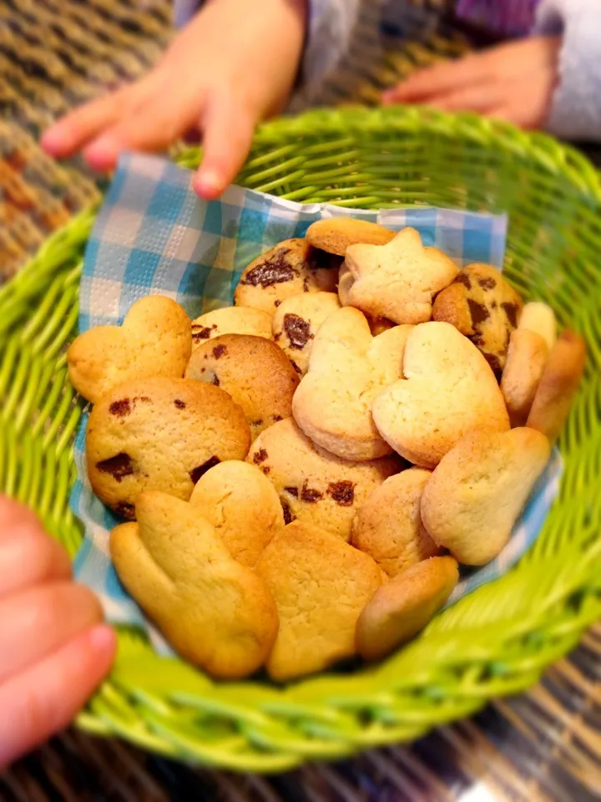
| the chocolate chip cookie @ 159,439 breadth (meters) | 0.056 |
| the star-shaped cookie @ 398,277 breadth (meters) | 0.037 |
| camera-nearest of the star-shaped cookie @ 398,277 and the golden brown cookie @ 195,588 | golden brown cookie |
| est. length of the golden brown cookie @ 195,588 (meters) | 0.063 |
